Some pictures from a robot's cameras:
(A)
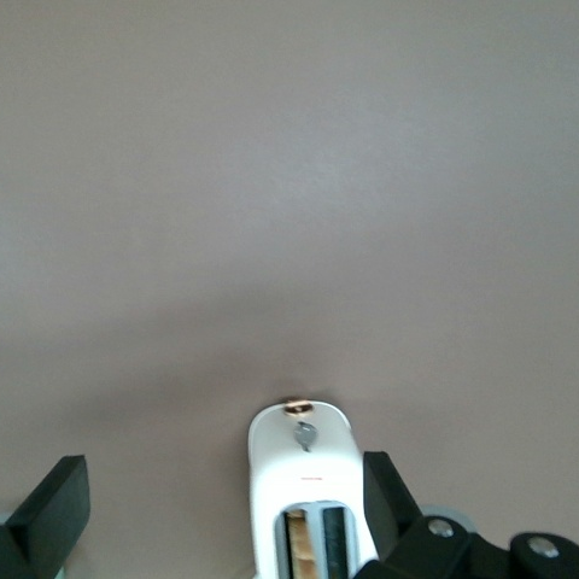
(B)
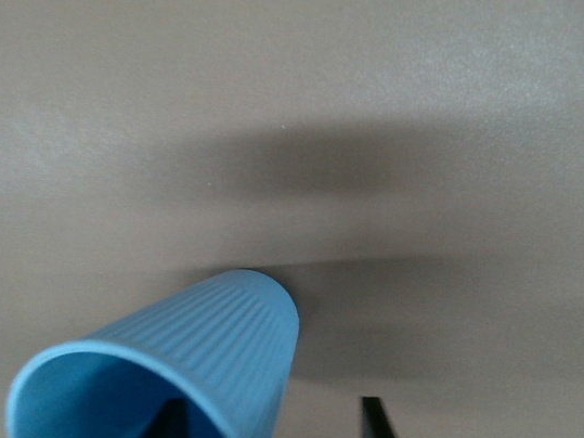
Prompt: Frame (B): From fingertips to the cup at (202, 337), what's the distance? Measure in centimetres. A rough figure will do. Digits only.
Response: 5

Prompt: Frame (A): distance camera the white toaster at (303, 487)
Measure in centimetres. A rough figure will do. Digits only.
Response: 48

